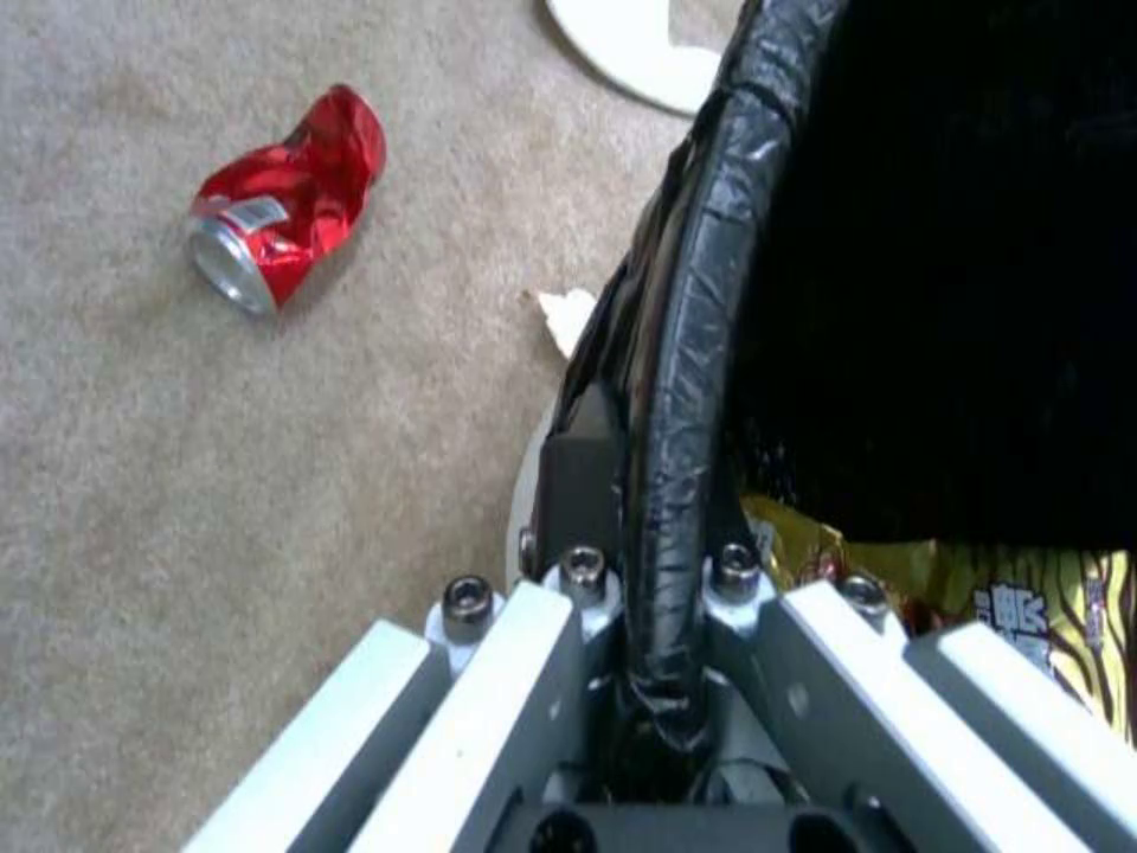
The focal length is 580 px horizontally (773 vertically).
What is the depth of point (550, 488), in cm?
10.8
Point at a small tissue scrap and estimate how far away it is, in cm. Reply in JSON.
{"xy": [566, 312], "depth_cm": 44.4}
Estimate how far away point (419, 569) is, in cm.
33.0
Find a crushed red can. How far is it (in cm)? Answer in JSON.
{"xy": [286, 203], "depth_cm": 32.5}
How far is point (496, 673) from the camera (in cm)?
7.4
